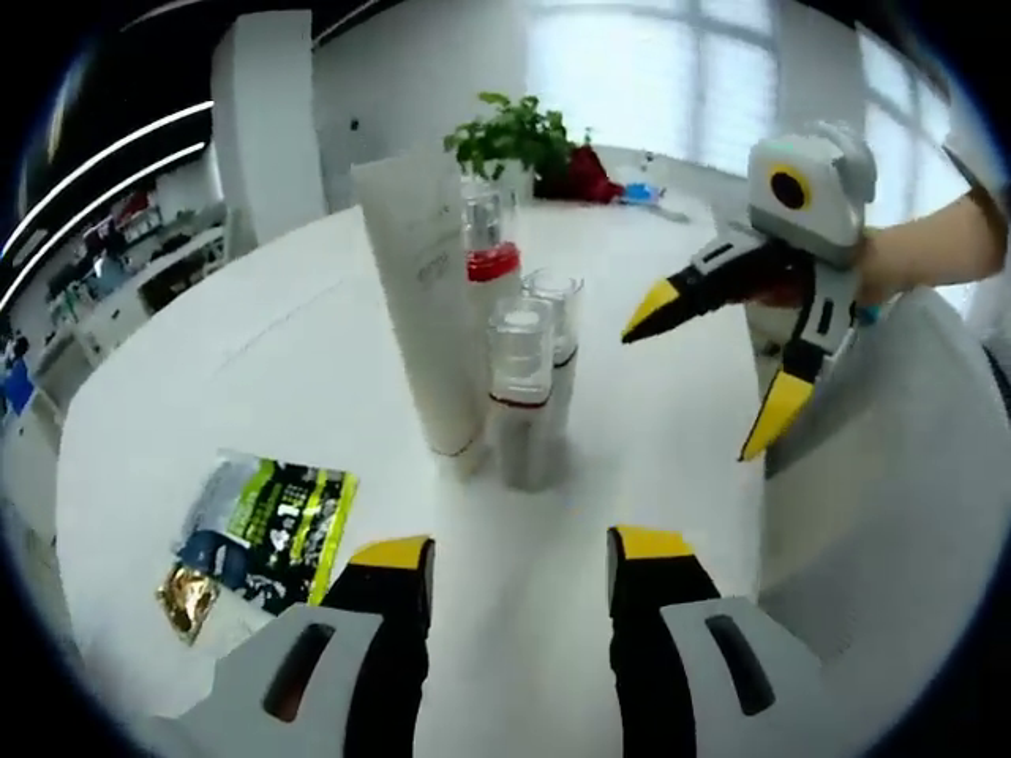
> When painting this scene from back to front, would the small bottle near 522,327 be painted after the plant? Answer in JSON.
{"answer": "yes"}
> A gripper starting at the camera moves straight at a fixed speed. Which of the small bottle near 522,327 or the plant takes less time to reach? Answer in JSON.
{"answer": "the small bottle"}
